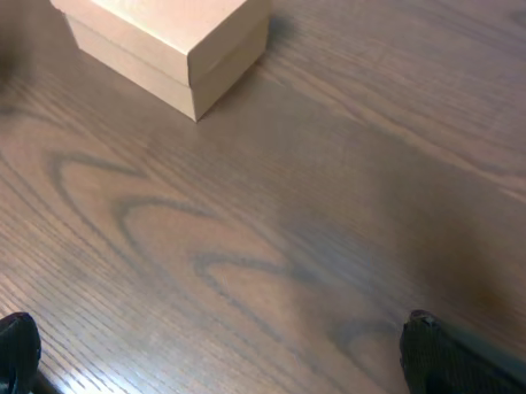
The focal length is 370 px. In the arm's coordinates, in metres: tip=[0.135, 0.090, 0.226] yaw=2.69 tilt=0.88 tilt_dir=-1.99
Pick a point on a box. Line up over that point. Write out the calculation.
Box: at (183, 45)
Where the gripper would land: (227, 371)
Offset right in the image ≈ -0.036 m
Offset up in the image ≈ 0.254 m
Image right, in the arm's axes = (cos(yaw), sin(yaw)) = (cos(2.69), sin(2.69)) = (-0.900, 0.436)
Image up, in the arm's axes = (-sin(yaw), cos(yaw)) = (-0.436, -0.900)
Move = offset right · image right + offset up · image up = -0.036 · (-0.900, 0.436) + 0.254 · (-0.436, -0.900) = (-0.078, -0.244) m
Goal = tip + move = (0.135, 0.090) + (-0.078, -0.244) = (0.057, -0.154) m
Distance to move = √((-0.078)² + (-0.244)²) = 0.256 m
Lined up to begin with (within 0.02 m)? 0.256 ≥ 0.02, so no
